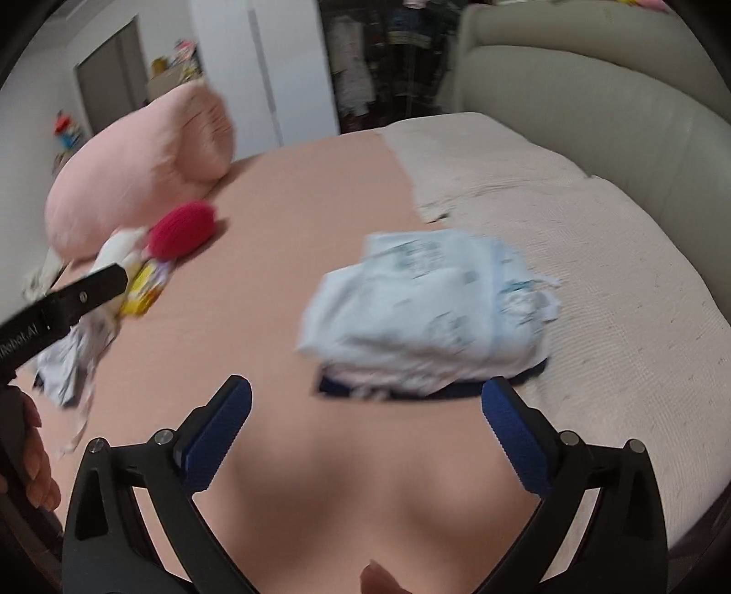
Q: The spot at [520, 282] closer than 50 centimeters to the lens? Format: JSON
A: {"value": true}
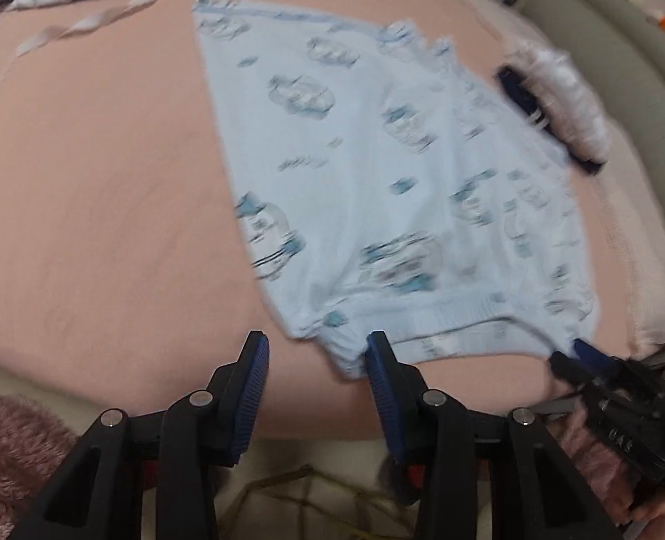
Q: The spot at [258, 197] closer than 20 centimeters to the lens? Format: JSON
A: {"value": true}
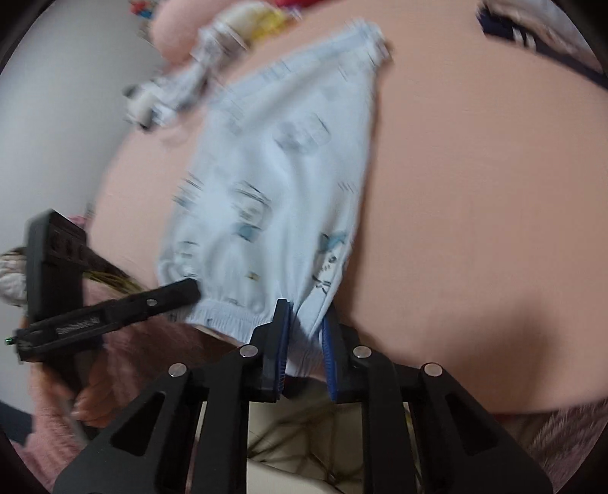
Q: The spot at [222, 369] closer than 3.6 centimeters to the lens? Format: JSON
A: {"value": false}
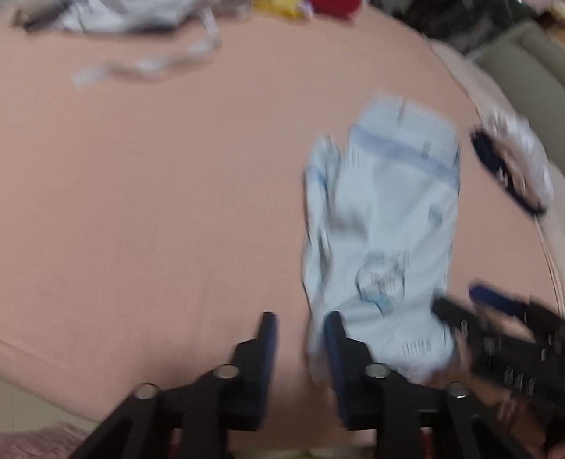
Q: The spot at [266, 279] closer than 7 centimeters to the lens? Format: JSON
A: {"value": false}
